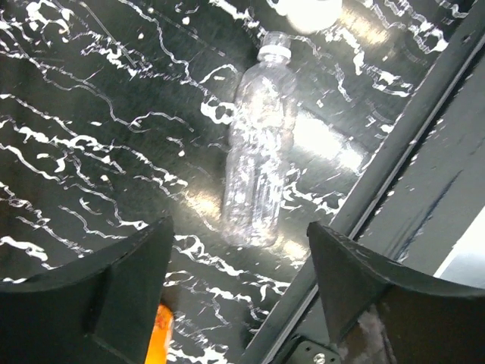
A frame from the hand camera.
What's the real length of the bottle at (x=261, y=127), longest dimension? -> around 210 millimeters
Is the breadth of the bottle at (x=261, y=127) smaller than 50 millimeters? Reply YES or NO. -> NO
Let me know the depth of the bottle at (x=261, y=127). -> Close to 279 millimeters.
